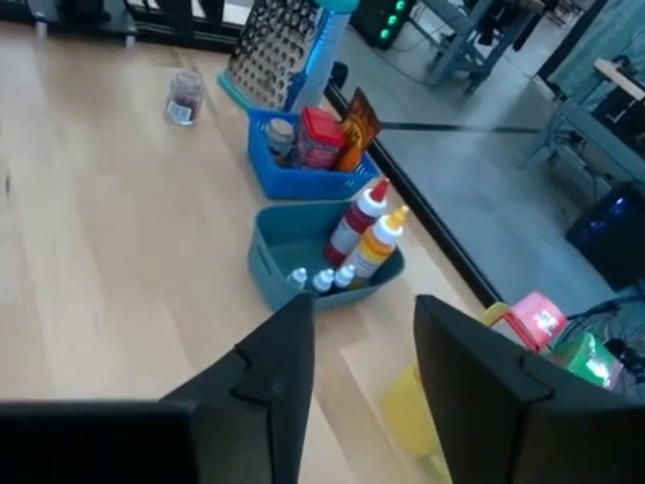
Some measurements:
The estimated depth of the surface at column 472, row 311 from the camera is 55.4 cm.
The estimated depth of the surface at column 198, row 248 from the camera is 44.1 cm.
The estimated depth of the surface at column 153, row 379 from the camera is 34.1 cm.
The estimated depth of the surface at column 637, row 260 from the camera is 247.5 cm.
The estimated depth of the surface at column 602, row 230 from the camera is 258.9 cm.
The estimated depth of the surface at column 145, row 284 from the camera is 39.2 cm.
